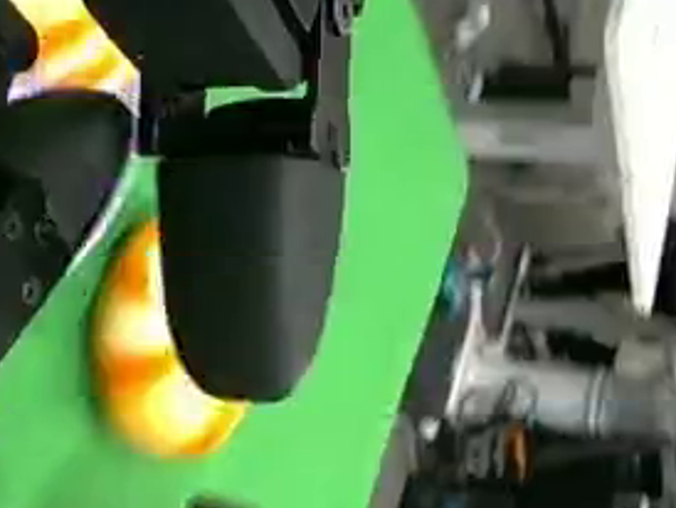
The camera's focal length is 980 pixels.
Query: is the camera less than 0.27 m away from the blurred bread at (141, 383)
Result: No.
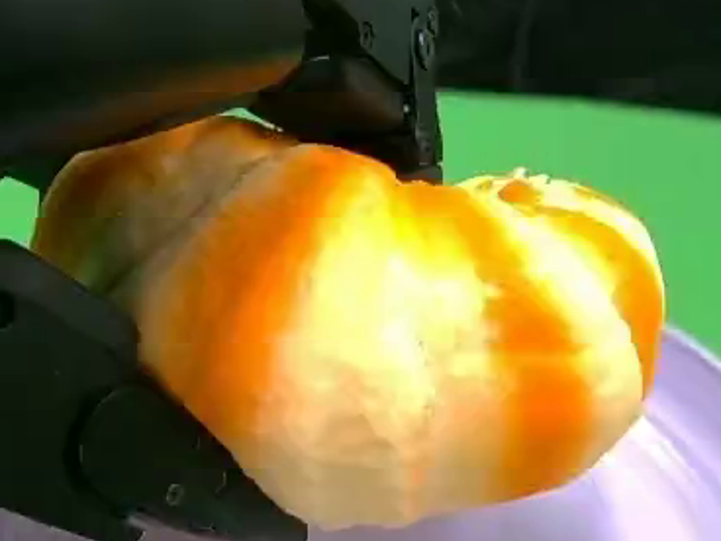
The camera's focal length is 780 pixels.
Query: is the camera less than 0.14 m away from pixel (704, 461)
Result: No.
